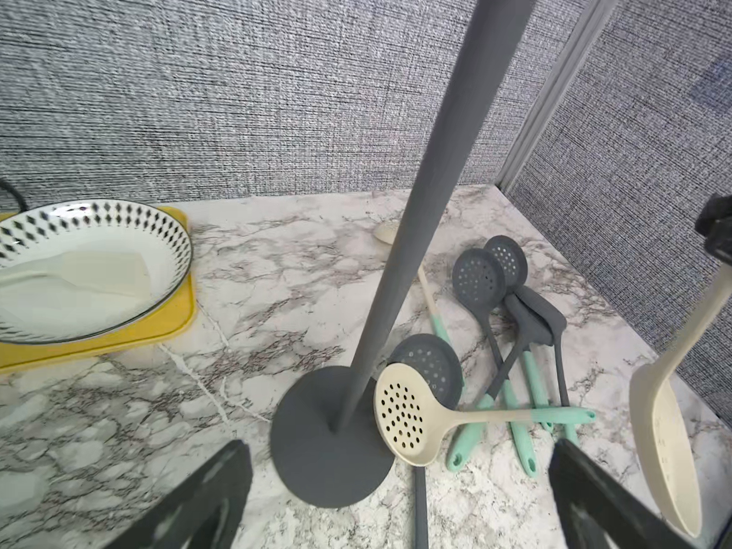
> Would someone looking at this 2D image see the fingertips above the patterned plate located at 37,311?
No.
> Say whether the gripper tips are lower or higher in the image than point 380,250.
Lower.
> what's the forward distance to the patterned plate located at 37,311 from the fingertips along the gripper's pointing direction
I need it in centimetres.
Approximately 20.5 centimetres.
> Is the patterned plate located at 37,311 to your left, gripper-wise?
yes
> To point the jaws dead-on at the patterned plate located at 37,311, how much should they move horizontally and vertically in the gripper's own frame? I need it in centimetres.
Left: 36.6 centimetres, down: 8.1 centimetres.
